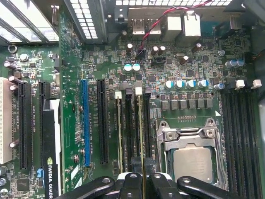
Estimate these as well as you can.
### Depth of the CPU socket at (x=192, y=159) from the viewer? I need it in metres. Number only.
0.180

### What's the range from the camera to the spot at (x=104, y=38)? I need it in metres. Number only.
0.176

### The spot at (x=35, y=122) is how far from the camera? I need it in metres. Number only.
0.176

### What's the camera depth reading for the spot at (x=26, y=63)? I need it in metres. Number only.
0.180

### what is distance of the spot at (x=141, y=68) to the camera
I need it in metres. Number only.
0.189

